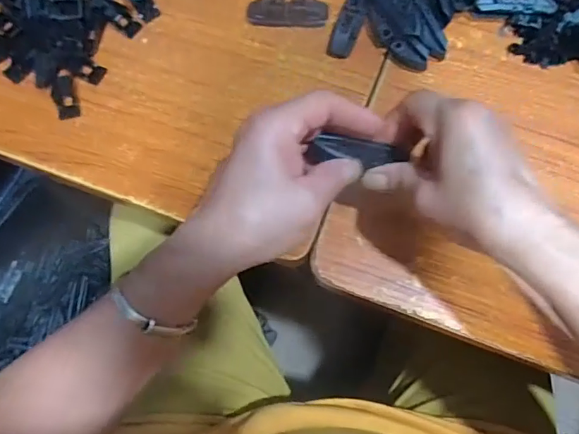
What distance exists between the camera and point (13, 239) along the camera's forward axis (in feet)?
2.42

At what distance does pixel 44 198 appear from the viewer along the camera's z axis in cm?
74.2

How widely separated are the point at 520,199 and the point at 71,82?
38.1 cm

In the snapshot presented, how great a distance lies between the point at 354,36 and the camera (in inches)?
16.38

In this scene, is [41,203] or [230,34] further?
[41,203]

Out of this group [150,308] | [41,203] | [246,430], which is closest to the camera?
[150,308]

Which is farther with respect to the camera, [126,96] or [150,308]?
[126,96]

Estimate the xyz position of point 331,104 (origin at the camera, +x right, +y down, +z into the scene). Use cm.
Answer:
(2.6, -6.9, 28.8)

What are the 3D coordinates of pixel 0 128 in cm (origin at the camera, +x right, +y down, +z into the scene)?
(-25.0, -7.7, 42.6)

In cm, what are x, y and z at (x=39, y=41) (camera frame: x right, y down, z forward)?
(-22.0, -15.5, 43.1)

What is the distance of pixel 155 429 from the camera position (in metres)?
0.42

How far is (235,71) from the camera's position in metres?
0.43

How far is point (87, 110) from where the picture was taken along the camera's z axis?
42.3 centimetres

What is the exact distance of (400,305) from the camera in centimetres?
35.4

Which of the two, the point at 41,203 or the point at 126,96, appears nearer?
the point at 126,96

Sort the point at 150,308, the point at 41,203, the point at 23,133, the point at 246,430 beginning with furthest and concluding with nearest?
the point at 41,203
the point at 23,133
the point at 246,430
the point at 150,308

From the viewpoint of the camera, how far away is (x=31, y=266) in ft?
2.46

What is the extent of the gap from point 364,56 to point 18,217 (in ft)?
1.93

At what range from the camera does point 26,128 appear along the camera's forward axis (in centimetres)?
42.4

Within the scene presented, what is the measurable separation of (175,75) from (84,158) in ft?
0.35

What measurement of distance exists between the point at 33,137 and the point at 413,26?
0.34m

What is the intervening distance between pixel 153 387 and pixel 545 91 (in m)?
0.44

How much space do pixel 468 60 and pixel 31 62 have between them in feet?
1.27
